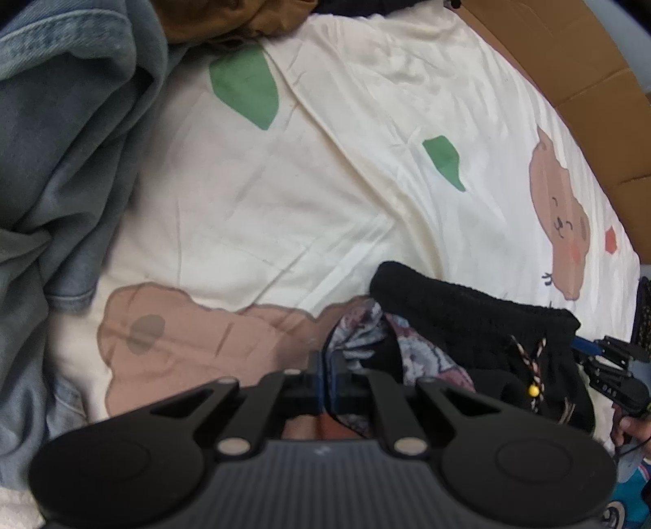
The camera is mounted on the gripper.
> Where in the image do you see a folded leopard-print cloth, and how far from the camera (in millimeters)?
This image doesn't seem to have a folded leopard-print cloth in it.
